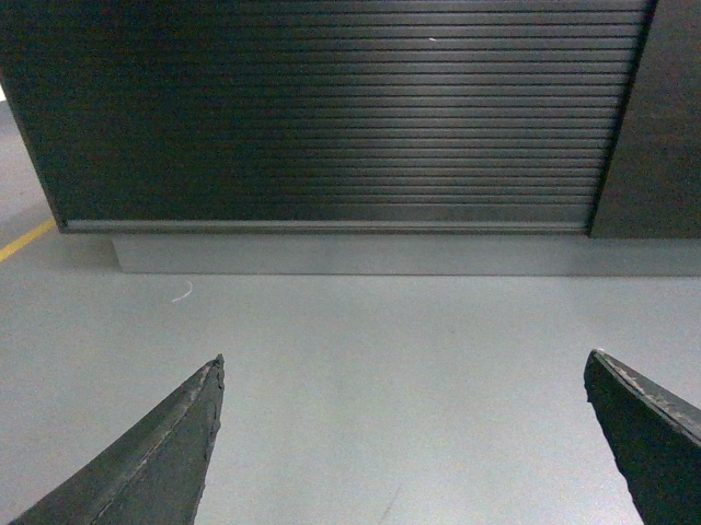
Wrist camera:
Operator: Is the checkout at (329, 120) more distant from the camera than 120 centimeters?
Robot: Nope
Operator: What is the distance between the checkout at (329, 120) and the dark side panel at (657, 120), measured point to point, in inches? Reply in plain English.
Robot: The direct distance between the checkout at (329, 120) and the dark side panel at (657, 120) works out to 26.7 inches.
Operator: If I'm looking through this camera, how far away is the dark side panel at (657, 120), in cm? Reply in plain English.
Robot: The dark side panel at (657, 120) is at a depth of 90.0 centimeters.
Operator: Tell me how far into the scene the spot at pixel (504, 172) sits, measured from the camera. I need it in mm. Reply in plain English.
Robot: The range from the camera to the spot at pixel (504, 172) is 989 millimeters.
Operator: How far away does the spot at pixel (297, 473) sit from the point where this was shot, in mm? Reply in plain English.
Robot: Along the camera's viewing axis, the spot at pixel (297, 473) is 705 millimeters out.
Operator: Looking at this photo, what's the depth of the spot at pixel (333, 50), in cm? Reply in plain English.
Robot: Measured from the camera, the spot at pixel (333, 50) is 87.7 centimeters away.
